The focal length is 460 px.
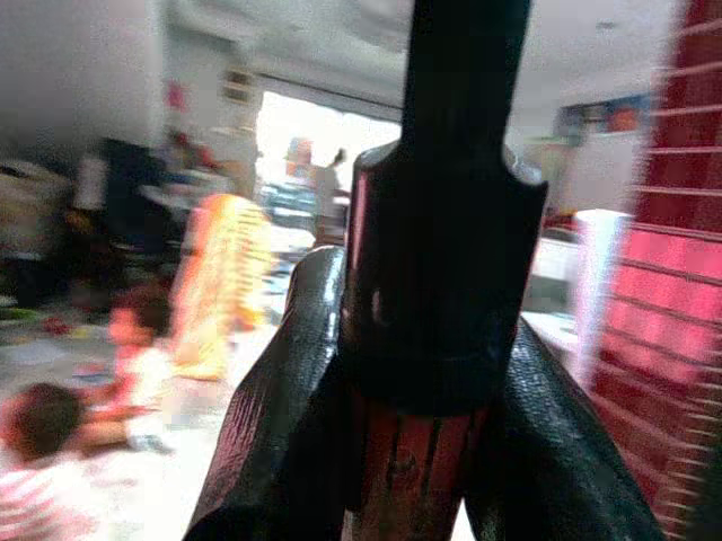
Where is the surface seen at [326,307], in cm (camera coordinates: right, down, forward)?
(-0.6, 0.6, 7.3)

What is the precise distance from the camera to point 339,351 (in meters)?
0.063

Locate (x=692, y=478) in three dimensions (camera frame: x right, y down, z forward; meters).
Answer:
(0.370, 0.236, 0.516)

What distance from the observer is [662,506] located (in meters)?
0.538

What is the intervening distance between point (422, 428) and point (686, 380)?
0.602 metres

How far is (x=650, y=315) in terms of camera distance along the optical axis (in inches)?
23.08

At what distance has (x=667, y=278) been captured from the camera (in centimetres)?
57.8

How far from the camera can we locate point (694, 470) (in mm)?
515

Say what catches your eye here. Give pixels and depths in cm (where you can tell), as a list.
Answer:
- pale floor (146, 497)
- red-brown broom handle (412, 485): 6.3 cm
- black cap (445, 259)

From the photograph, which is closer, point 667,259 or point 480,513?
point 480,513

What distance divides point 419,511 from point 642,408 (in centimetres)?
62.4

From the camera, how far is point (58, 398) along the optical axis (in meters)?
0.979

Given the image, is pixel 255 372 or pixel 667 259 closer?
pixel 255 372

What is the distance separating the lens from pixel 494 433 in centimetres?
5.8

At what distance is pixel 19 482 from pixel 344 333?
1185 millimetres

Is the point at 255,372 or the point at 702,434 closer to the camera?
the point at 255,372

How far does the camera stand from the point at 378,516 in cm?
6.7
